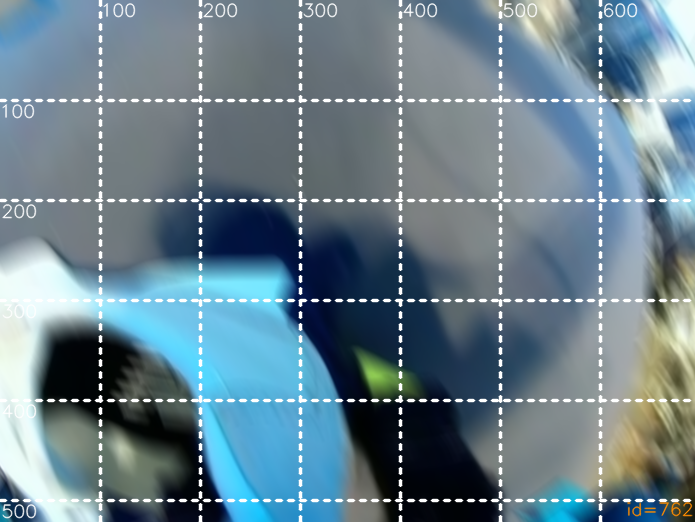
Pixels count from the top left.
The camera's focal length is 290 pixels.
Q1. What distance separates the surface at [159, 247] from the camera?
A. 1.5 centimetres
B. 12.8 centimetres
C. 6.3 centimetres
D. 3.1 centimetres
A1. B

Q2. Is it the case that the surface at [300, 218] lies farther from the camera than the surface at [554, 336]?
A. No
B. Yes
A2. A

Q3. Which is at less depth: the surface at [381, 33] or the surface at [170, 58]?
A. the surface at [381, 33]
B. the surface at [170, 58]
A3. B

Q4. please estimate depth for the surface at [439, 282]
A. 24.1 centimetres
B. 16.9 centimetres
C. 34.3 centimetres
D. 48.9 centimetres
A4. B

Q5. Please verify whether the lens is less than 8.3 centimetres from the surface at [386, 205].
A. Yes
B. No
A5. B

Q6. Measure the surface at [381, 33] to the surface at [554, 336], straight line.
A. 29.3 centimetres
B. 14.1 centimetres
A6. A

